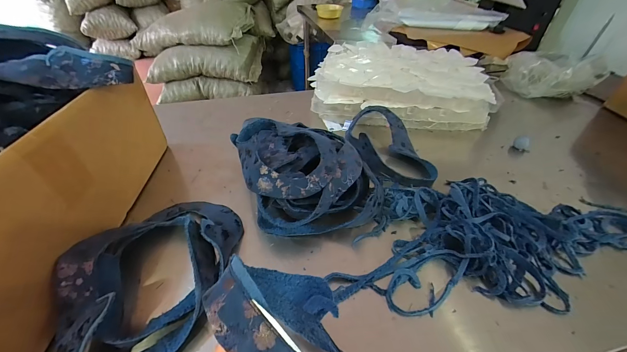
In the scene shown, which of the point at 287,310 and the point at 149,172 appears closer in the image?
the point at 287,310

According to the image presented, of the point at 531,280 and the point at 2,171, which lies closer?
the point at 2,171

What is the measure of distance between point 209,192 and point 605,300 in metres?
0.675

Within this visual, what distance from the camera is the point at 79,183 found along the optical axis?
36.5cm

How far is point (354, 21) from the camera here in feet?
7.025

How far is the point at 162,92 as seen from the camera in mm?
2354

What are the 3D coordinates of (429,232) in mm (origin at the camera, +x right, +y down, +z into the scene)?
(190, 93, 433)

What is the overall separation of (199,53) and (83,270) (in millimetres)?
2314

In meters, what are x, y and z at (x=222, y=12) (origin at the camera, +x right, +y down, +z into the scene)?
(-0.703, -1.264, 2.040)

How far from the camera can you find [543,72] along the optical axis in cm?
85.3

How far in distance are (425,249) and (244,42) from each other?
7.775 ft

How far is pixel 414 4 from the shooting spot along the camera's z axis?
1077mm

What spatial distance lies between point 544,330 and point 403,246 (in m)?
0.228

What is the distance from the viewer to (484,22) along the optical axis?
3.330 feet

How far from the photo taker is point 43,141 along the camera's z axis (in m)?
0.318

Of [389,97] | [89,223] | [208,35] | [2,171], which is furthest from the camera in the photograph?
[208,35]

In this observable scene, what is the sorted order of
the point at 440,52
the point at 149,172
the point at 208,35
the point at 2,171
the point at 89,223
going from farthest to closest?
the point at 208,35
the point at 440,52
the point at 149,172
the point at 89,223
the point at 2,171

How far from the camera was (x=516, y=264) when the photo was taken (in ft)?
1.332

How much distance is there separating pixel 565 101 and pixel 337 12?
147.1 centimetres

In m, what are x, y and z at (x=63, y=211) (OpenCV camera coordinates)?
(-0.318, 0.045, 0.335)

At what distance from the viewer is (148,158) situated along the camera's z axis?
555 millimetres

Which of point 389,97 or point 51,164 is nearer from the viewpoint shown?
point 51,164

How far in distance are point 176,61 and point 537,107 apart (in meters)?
2.446
